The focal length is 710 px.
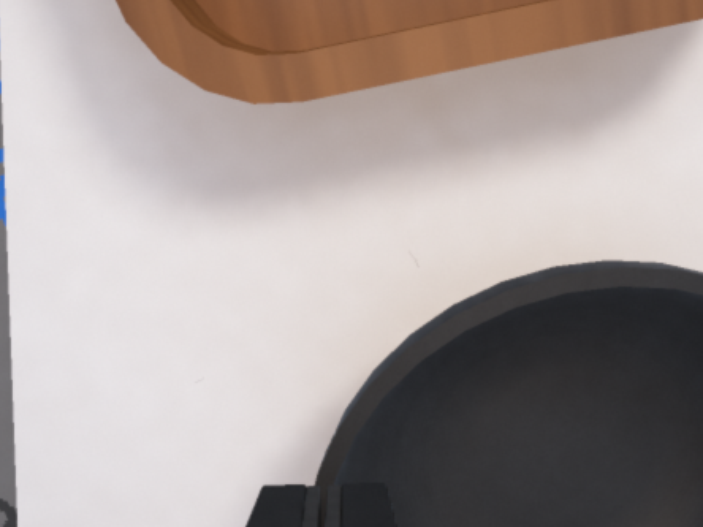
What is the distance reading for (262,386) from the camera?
14.4 centimetres

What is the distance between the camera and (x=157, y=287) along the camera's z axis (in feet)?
0.45

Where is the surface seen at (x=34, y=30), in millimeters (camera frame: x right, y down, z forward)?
(-54, -40, 124)

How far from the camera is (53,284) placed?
13.8 cm

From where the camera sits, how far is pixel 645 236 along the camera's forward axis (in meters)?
0.13

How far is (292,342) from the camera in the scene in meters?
0.14

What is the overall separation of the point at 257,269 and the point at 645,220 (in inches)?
2.92

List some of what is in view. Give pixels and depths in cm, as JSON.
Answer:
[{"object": "bowl", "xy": [629, 450], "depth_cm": 14.3}]

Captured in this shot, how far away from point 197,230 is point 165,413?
39 millimetres

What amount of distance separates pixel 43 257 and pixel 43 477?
48mm

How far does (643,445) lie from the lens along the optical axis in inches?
5.62

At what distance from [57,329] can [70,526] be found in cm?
4.5

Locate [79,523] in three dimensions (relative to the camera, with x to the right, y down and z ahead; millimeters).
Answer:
(-57, 54, 155)

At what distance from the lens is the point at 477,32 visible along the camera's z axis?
10.2 centimetres

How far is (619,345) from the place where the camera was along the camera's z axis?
136mm
